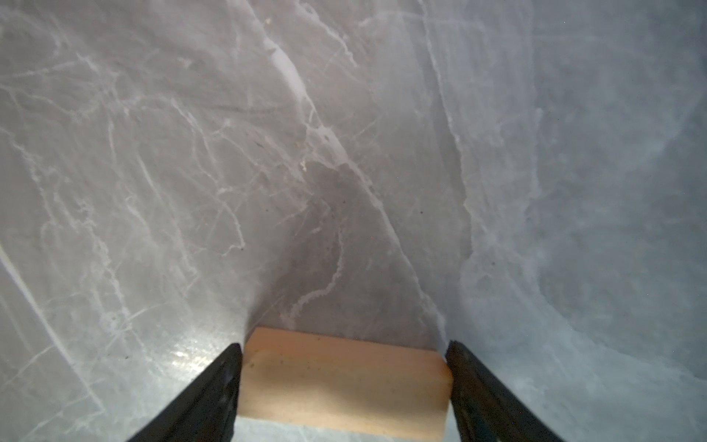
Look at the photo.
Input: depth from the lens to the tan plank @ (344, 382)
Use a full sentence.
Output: Measured from the camera, the tan plank @ (344, 382) is 8.6 centimeters away.
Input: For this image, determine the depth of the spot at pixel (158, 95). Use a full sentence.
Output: Seen from the camera, the spot at pixel (158, 95) lies at a depth of 9.2 centimeters.
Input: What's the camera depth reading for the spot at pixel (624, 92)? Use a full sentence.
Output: The distance between the lens and the spot at pixel (624, 92) is 9.6 centimeters.
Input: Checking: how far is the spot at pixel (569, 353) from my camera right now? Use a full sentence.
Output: The distance from the camera to the spot at pixel (569, 353) comes out to 10.5 centimeters.
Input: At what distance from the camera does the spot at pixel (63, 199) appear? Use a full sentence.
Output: As far as I can tell, the spot at pixel (63, 199) is 9.4 centimeters from the camera.
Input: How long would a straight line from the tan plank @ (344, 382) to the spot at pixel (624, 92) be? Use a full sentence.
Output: The distance of the tan plank @ (344, 382) from the spot at pixel (624, 92) is about 14.8 centimeters.
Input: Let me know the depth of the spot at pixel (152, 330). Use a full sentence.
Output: The estimated depth of the spot at pixel (152, 330) from the camera is 9.9 centimeters.
